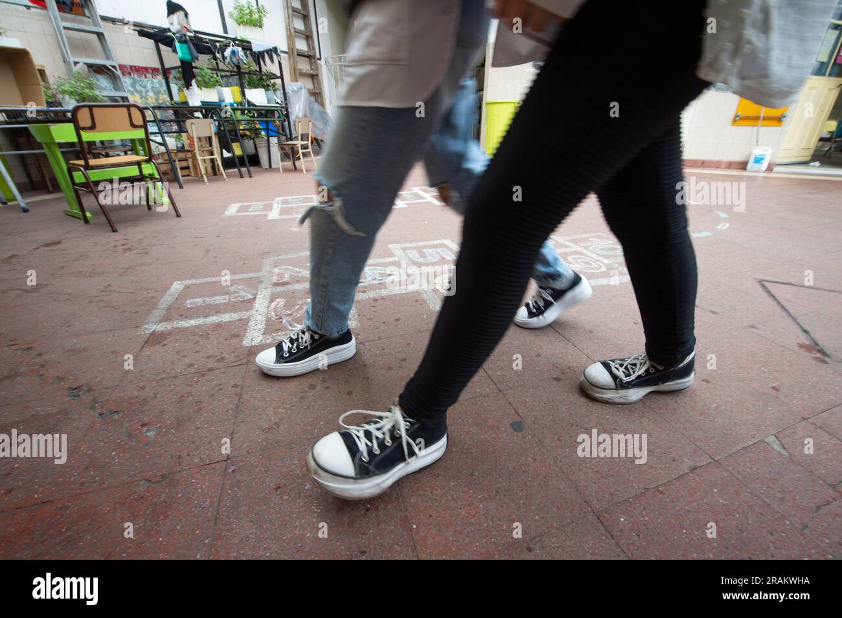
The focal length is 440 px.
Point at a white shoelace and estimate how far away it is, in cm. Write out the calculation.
Position in the image: (379, 430)
Edge pixels: (339, 424), (418, 447)
Size in the image = √((418 - 339)² + (447 - 424)²) = 82 px
True size ≈ 14.0 cm
Distance = focal length × true size / size in the image = 440 × 14.0 / 82 = 75.1 cm
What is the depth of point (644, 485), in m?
0.75
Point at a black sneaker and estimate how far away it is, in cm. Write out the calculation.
Position in the image: (374, 453)
Edge pixels: (310, 474), (446, 431)
Size in the image = √((446 - 310)² + (474 - 431)²) = 143 px
True size ≈ 24.0 cm
Distance = focal length × true size / size in the image = 440 × 24.0 / 143 = 73.8 cm
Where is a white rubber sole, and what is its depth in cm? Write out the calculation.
Position in the image: (377, 481)
Edge pixels: (317, 485), (443, 454)
Size in the image = √((443 - 317)² + (485 - 454)²) = 130 px
True size ≈ 21.2 cm
Distance = focal length × true size / size in the image = 440 × 21.2 / 130 = 71.8 cm
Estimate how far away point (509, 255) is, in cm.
57.4
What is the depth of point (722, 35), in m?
0.45
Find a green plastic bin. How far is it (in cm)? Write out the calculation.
Position in the image: (497, 122)
Edge pixels: (487, 154), (505, 101)
Size in the image = √((505 - 487)² + (154 - 101)²) = 56 px
True size ≈ 59.2 cm
Distance = focal length × true size / size in the image = 440 × 59.2 / 56 = 465.1 cm
